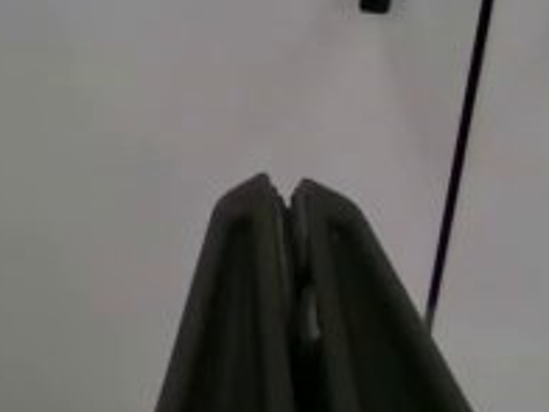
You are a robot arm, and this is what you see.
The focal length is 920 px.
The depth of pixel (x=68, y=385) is 50 cm.
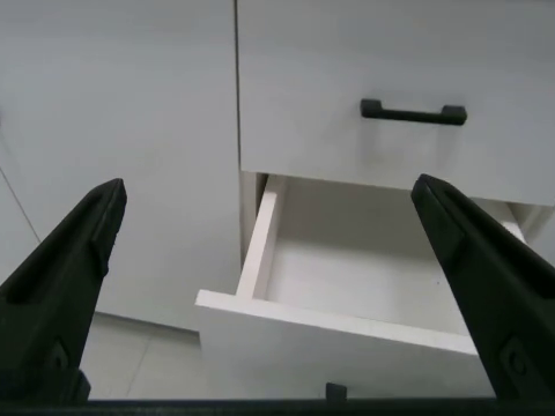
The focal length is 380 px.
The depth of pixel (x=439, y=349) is 34 cm.
